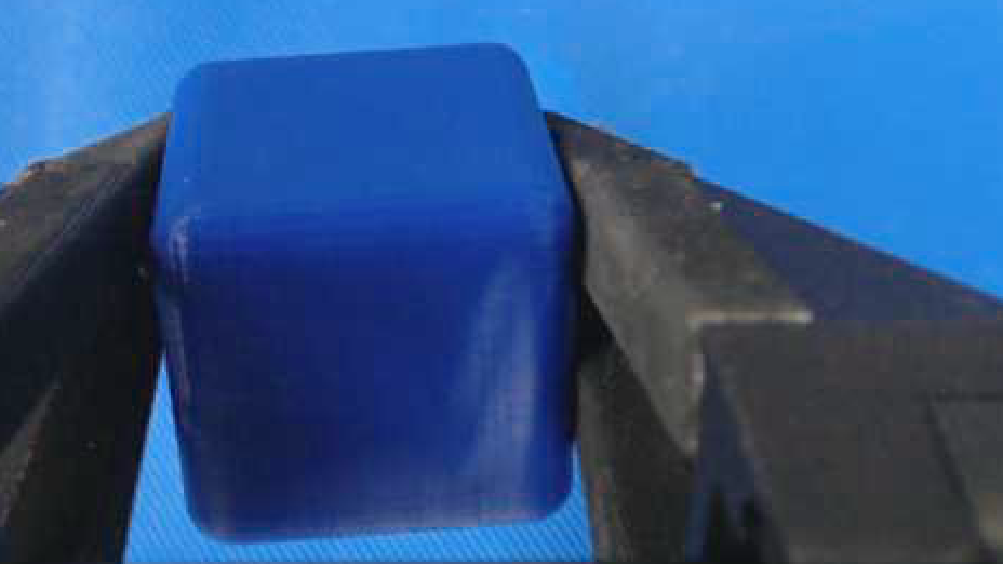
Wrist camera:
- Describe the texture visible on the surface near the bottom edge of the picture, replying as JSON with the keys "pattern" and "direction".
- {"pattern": "fine parallel lines", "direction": "diagonal"}
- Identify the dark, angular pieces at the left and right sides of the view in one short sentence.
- They are the fingers of the gripper.
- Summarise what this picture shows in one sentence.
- A dark-blue cube with rounded edges is held between two dark gripper fingers above a bright blue surface.
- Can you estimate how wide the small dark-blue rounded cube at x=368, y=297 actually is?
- 35 mm.
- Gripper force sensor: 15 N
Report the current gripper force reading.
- 15 N
